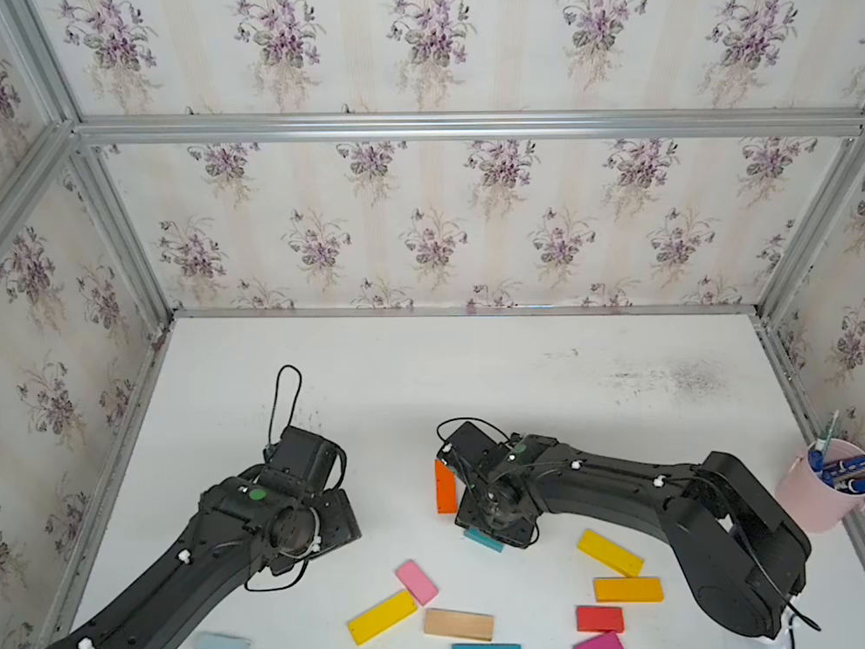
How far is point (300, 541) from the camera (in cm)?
67.6
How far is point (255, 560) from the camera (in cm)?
56.5
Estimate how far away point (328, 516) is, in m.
0.759
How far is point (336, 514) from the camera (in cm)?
75.9
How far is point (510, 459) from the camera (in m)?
0.705
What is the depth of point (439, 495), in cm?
97.1
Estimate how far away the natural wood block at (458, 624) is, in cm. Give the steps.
Real size ≈ 9.4 cm
Opposite edges: (424, 620), (493, 628)
Size in pixels = √((493 - 424)² + (628 - 620)²) = 69 px
Focal length ≈ 640 px
Distance from the camera = focal length × real size / size in pixels = 640 × 9.4 / 69 = 87.2 cm
